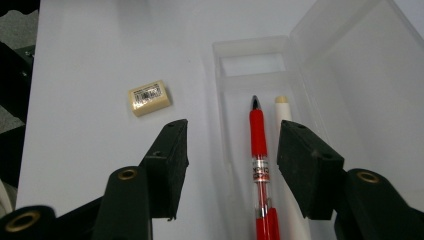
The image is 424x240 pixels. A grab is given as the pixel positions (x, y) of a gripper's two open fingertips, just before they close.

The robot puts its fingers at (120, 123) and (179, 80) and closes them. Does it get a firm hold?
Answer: Yes

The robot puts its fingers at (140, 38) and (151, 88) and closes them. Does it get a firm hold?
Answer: No

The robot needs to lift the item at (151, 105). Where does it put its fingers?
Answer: [[145, 82], [156, 121]]

